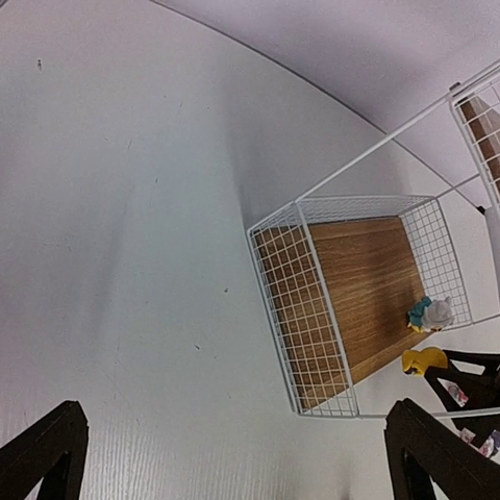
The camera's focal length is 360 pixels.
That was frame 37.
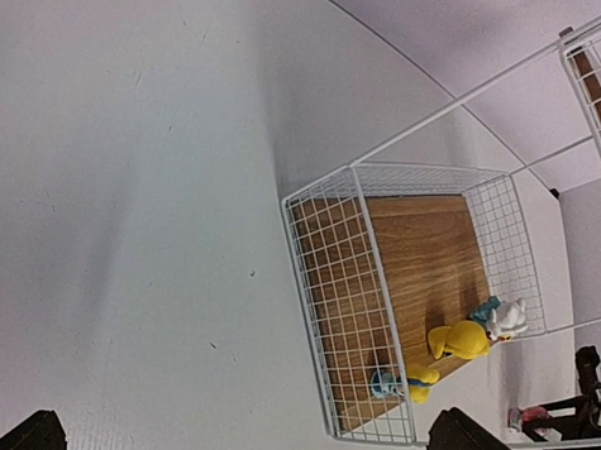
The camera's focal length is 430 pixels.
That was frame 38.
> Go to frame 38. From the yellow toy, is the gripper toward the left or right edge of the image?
left
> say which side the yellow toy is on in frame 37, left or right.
right
